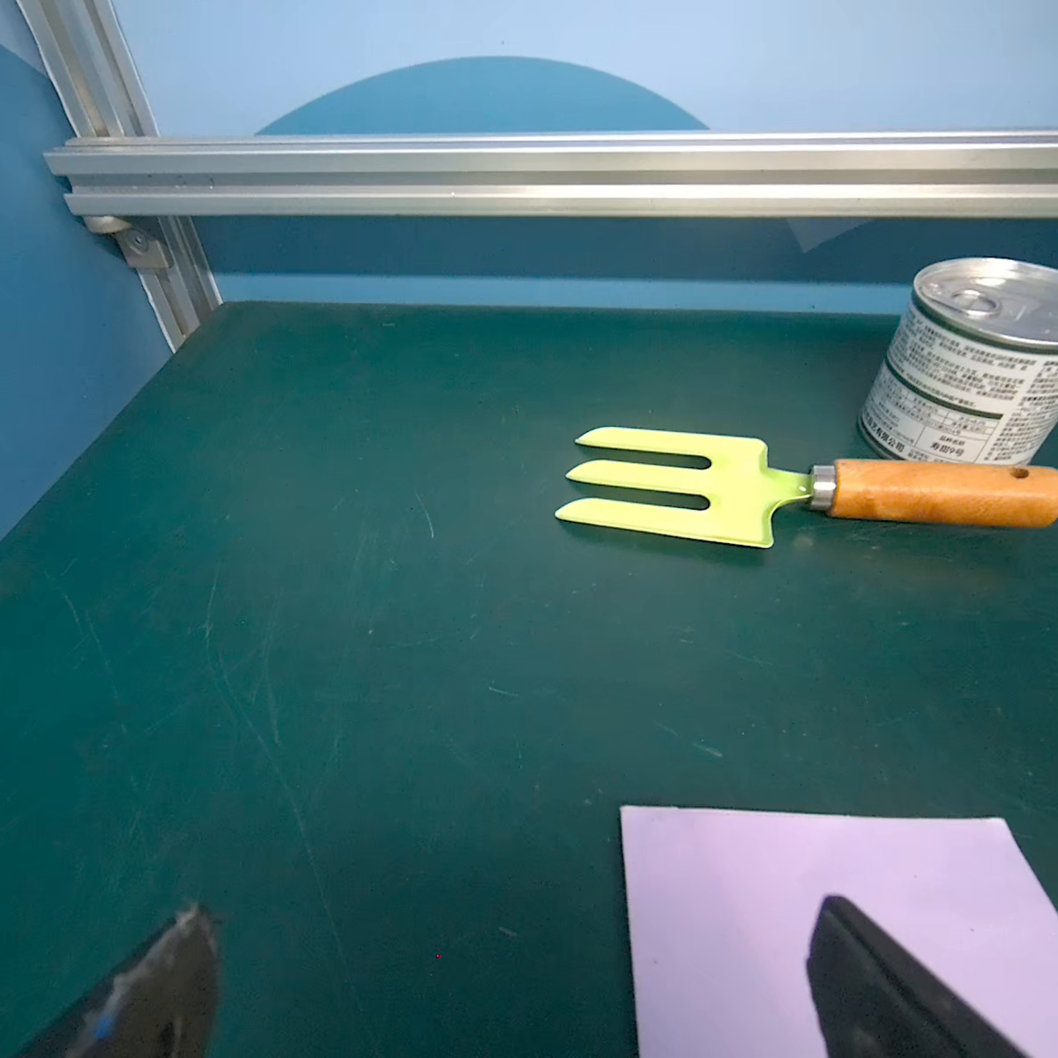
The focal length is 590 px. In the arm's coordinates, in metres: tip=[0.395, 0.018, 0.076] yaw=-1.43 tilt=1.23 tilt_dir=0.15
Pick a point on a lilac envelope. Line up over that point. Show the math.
Lilac envelope: at (778, 915)
Spot straight below the gripper: (526, 1003)
Offset right in the image ≈ 0.069 m
Offset up in the image ≈ 0.017 m
Image right, in the arm's axes = (cos(yaw), sin(yaw)) = (cos(-1.43), sin(-1.43)) = (0.140, -0.990)
Image up, in the arm's axes = (-sin(yaw), cos(yaw)) = (0.990, 0.140)
Move = offset right × image right + offset up × image up = 0.069 × (0.140, -0.990) + 0.017 × (0.990, 0.140) = (0.026, -0.066) m
Target = tip + move = (0.395, 0.018) + (0.026, -0.066) = (0.421, -0.048) m
Distance to move = √(0.026² + (-0.066)²) = 0.071 m
Already lined up (within 0.02 m)? 0.071 ≥ 0.02, so no
